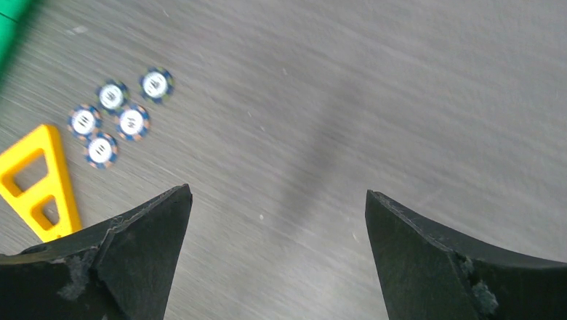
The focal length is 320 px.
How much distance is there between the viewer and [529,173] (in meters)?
0.293

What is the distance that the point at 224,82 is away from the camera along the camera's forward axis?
0.340 metres

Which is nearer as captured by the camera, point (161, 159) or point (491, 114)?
point (491, 114)

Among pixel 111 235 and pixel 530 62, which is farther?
pixel 530 62

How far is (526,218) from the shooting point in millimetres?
291

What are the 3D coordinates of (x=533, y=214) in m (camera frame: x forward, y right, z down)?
(0.290, 0.233, 0.051)

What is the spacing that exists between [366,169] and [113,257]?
0.866 ft

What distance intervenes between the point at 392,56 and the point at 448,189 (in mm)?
142

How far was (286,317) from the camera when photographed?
1.041ft

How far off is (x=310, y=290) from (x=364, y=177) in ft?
0.414

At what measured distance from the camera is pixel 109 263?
81 mm

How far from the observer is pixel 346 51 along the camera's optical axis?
32.3cm

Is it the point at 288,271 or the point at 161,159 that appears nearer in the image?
the point at 288,271

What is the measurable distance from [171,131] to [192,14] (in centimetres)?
13.3

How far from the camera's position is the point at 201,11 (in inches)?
13.68

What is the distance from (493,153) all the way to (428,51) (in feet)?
0.384

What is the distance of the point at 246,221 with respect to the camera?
1.076 feet

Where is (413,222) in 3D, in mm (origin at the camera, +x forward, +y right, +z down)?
(102, 42, 20)

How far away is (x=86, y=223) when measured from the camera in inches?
13.93

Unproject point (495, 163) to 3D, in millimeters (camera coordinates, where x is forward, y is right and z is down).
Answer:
(297, 201, 3)

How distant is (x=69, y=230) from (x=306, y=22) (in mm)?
340
